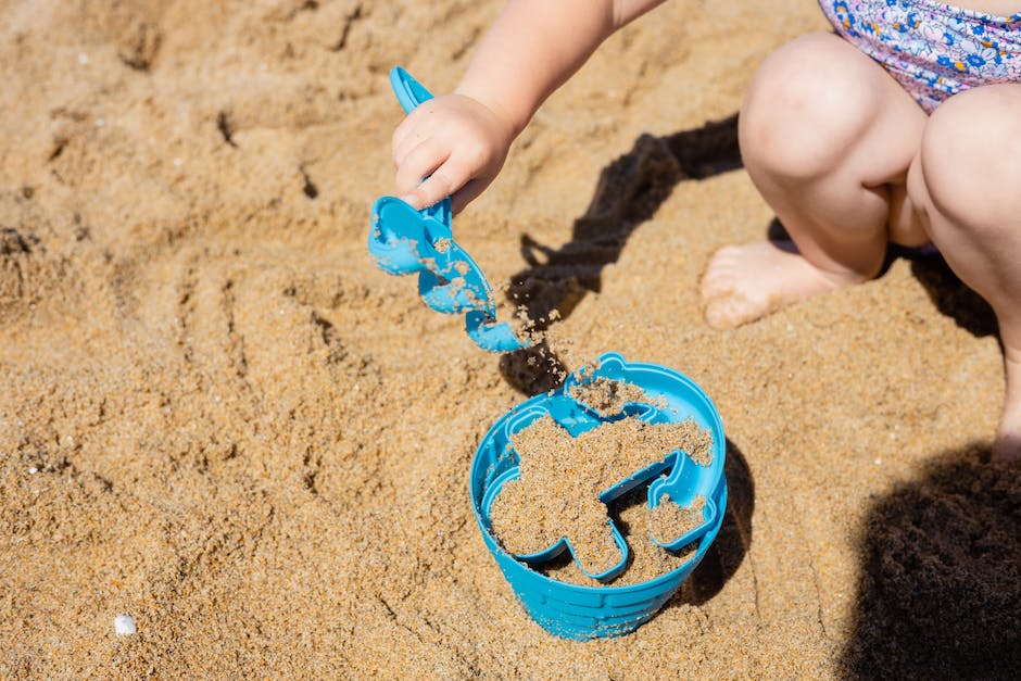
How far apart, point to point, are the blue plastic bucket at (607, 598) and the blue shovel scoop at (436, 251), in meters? 0.229 meters
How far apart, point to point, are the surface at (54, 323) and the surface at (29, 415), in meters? 0.105 meters
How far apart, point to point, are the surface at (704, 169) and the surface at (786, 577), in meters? 0.441 meters
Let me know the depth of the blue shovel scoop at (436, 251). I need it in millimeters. 807 millimeters
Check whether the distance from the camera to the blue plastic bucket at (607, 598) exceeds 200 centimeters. nope
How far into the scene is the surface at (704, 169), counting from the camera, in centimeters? 119.3 centimeters
